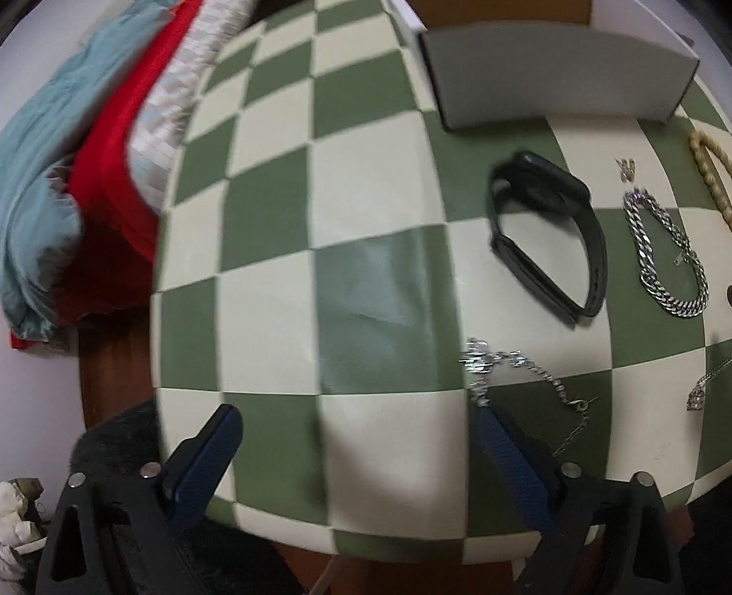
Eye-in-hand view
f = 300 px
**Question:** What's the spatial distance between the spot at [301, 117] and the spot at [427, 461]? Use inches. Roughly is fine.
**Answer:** roughly 9 inches

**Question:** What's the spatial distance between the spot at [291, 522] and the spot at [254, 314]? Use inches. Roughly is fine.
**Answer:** roughly 5 inches

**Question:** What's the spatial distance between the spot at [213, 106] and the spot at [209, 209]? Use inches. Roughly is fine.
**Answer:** roughly 6 inches

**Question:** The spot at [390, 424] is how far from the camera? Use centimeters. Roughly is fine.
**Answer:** roughly 13 centimeters

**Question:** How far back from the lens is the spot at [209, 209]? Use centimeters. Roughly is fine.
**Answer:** roughly 20 centimeters

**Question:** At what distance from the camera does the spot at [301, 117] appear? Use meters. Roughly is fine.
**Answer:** roughly 0.19 meters

